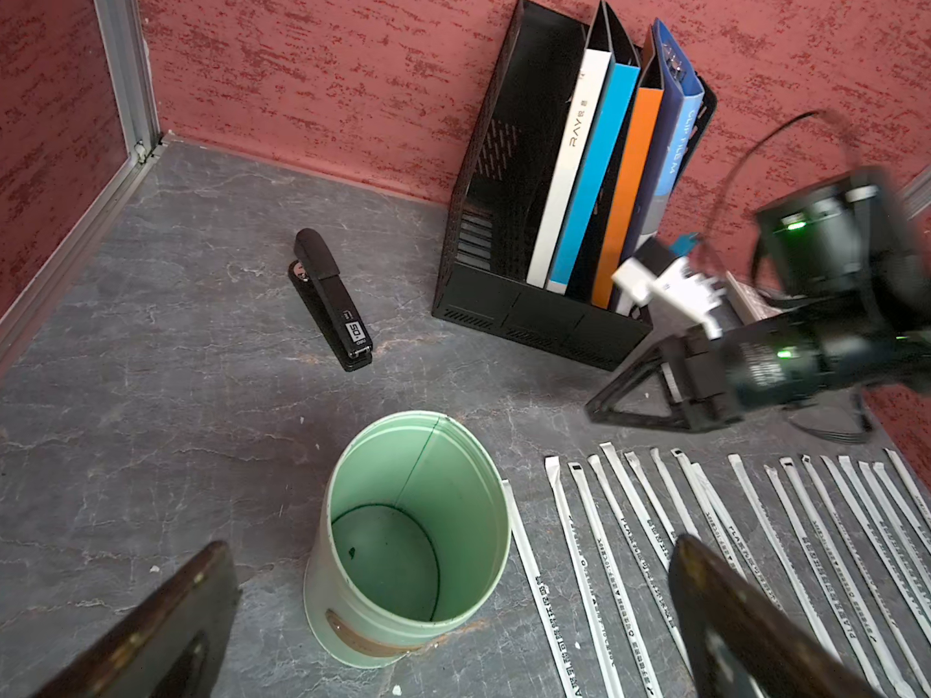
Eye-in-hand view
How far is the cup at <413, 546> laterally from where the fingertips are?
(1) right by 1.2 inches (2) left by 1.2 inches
(2) left by 1.2 inches
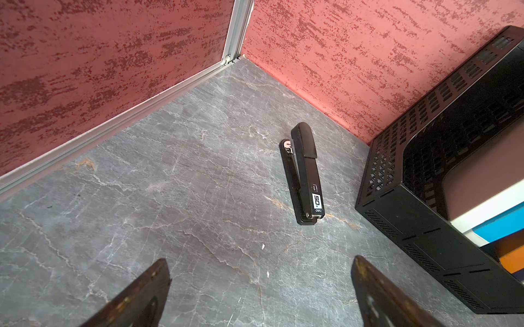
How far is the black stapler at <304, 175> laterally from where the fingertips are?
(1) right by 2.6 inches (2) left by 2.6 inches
(1) right by 2.6 inches
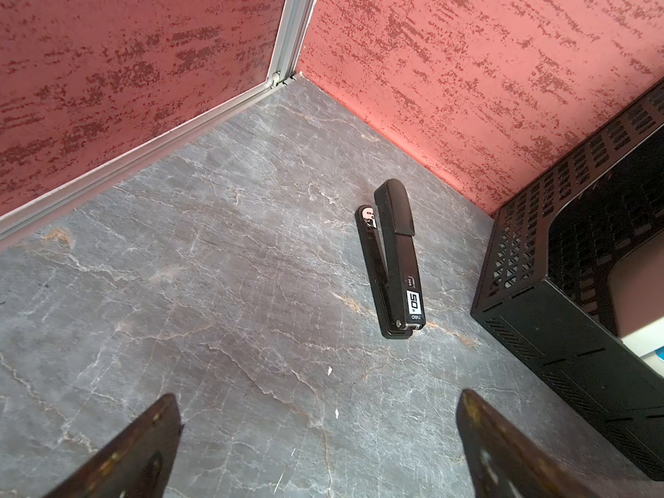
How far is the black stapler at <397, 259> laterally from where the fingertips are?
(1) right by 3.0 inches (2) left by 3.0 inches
(1) right by 3.0 inches
